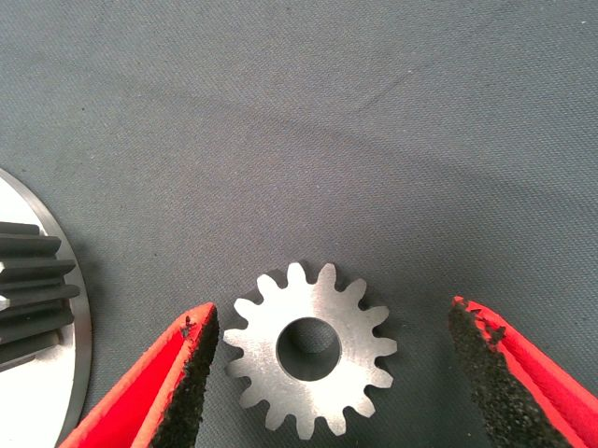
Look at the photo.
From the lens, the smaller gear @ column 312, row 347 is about 11 centimetres away.
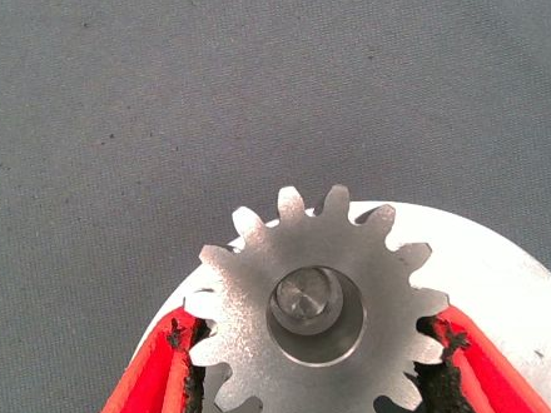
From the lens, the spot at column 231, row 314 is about 7 centimetres away.
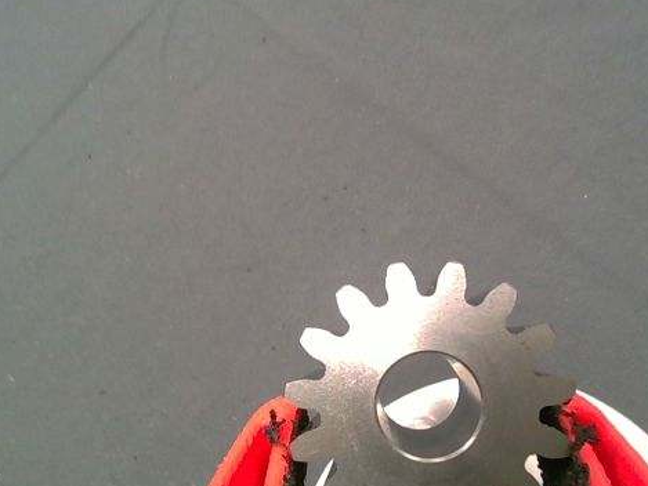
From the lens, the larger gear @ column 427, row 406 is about 18 centimetres away.
